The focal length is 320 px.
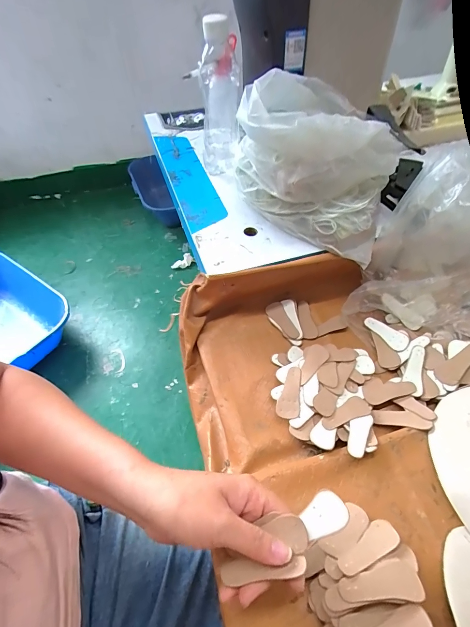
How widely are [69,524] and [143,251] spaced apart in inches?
55.52

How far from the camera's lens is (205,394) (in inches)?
15.94

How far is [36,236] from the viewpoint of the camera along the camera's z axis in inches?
62.54

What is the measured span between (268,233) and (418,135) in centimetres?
35.7

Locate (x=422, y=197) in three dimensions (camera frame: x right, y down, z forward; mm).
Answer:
(195, -121, 332)

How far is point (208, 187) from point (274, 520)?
17.62 inches

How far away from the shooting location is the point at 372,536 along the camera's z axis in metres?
0.265

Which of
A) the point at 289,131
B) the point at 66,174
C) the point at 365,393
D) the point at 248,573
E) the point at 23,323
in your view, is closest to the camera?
the point at 248,573

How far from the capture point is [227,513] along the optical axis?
0.217m

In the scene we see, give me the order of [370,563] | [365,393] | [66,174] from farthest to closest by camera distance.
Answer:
1. [66,174]
2. [365,393]
3. [370,563]

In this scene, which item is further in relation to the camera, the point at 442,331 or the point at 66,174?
the point at 66,174

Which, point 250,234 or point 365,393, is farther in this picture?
point 250,234

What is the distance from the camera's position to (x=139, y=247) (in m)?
1.597

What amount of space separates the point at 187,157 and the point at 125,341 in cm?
86.4

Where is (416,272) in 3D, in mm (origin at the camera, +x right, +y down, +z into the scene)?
(250, -56, 440)

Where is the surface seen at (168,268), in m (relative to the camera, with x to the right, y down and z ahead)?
(-0.308, -0.211, 1.477)

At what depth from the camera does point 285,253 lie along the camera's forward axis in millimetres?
414

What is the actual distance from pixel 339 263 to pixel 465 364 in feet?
0.603

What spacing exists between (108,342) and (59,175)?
3.528 feet

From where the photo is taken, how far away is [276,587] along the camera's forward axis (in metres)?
0.259

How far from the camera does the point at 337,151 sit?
0.337m

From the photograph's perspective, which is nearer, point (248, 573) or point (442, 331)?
point (248, 573)

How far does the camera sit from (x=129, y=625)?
0.311 m
